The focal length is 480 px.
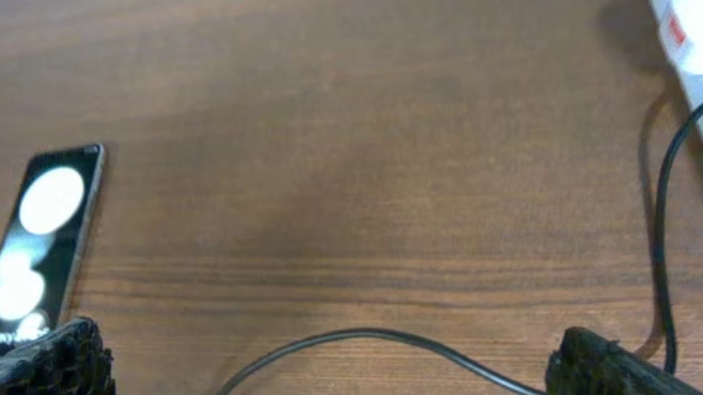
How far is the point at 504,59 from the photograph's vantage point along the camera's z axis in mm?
344

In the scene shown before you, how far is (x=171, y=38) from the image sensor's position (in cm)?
43.2

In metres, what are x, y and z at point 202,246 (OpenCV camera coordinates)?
(-0.102, 0.033, 0.323)

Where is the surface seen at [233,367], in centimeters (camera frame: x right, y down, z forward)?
(-7.0, 10.0, 28.1)

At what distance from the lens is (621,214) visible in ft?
0.91

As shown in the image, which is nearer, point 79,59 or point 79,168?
point 79,168

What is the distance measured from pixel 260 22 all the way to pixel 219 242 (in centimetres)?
21.1

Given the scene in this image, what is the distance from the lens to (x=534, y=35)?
0.35m

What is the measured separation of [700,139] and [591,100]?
0.07 m

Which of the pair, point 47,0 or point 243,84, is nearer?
point 243,84

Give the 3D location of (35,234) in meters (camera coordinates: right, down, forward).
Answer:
(-0.239, 0.028, 0.349)

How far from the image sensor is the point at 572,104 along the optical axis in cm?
31.6

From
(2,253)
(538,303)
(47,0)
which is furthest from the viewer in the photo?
(47,0)

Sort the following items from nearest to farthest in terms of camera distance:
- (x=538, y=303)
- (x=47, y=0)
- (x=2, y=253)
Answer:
(x=538, y=303) < (x=2, y=253) < (x=47, y=0)

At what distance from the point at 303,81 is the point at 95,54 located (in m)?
0.23

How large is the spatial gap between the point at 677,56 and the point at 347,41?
0.740ft

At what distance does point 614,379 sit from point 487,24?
0.33m

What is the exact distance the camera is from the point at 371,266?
0.960 ft

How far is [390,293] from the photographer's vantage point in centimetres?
28.3

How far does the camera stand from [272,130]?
35.7cm

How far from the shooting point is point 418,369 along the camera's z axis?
262 millimetres

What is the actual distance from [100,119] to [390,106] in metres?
0.26

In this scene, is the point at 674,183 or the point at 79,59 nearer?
the point at 674,183
